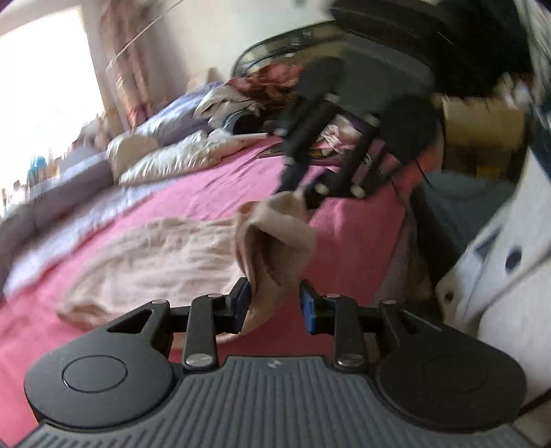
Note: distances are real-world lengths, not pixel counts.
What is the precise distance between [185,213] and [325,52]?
53.98 inches

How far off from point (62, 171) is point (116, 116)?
94.1 cm

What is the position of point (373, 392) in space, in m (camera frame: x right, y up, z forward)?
(0.022, -0.038, 0.046)

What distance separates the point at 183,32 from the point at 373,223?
2524 mm

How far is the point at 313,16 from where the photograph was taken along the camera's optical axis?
1185 millimetres

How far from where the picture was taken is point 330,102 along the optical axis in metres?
0.17

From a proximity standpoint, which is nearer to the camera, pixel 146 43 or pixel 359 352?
pixel 359 352

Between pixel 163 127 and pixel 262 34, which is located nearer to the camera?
pixel 163 127

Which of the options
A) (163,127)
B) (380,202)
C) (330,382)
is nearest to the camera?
(330,382)

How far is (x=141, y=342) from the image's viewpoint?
61 mm

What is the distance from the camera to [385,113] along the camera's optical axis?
0.14 meters

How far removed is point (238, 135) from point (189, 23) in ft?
6.05

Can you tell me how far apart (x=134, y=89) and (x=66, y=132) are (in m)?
1.07

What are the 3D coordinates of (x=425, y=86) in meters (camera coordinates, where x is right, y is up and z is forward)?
(0.089, 0.084, 0.120)

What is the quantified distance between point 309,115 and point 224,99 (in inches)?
36.32

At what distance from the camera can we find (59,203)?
0.77 meters

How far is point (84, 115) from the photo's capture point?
2079 millimetres

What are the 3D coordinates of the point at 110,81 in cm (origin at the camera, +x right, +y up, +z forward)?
(-167.5, 143.0, 185.7)

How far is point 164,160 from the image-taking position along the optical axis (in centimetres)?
79.8

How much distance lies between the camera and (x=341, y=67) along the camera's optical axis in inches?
5.94

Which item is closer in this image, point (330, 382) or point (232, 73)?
point (330, 382)

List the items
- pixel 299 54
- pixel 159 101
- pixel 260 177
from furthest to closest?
1. pixel 159 101
2. pixel 299 54
3. pixel 260 177

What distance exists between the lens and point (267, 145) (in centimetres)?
76.3
